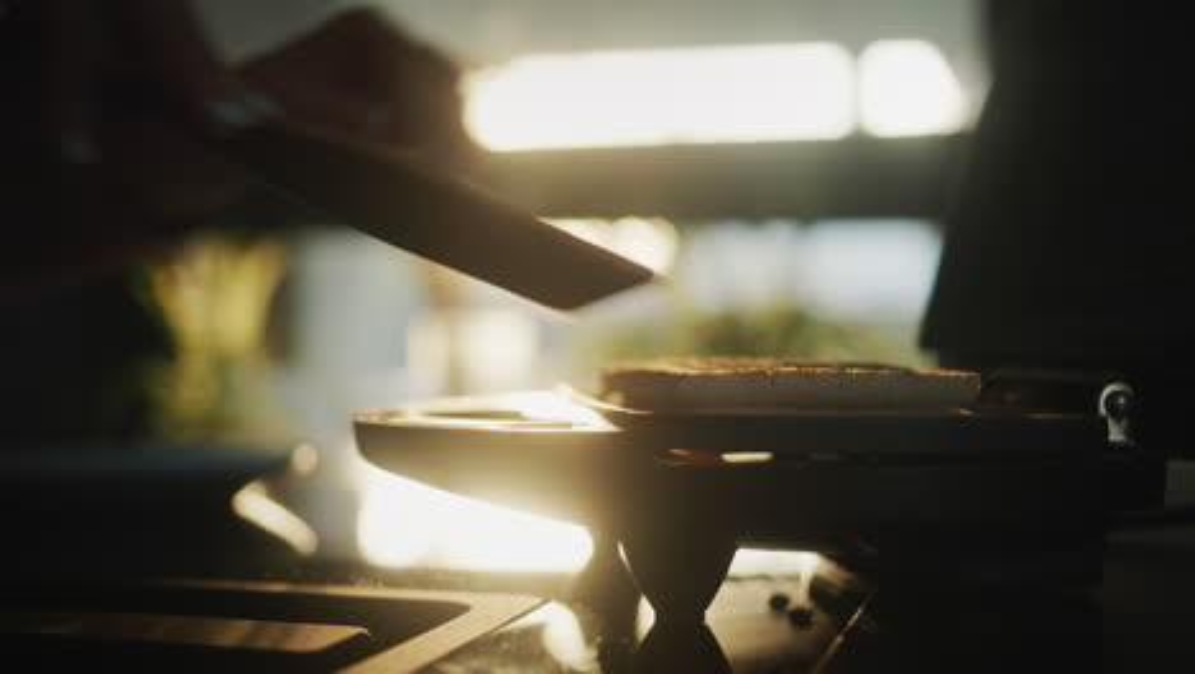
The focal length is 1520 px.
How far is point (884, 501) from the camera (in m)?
0.42
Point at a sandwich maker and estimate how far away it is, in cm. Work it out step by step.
Position in the image: (792, 481)
Opposite edges: (363, 450), (1152, 496)
Size in the image = sqrt((1152 - 363)^2 + (496 - 450)^2) = 790 px
Actual size ≈ 22.2 cm
Distance = focal length * actual size / size in the image = 1520 * 22.2 / 790 = 42.7 cm
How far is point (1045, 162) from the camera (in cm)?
59.6
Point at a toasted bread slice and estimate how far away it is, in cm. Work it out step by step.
Position in the image: (782, 386)
Opposite edges: (601, 381), (979, 389)
Size in the image = sqrt((979 - 601)^2 + (389 - 381)^2) = 378 px
Actual size ≈ 11.4 cm
Distance = focal length * actual size / size in the image = 1520 * 11.4 / 378 = 45.8 cm
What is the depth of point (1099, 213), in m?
0.57
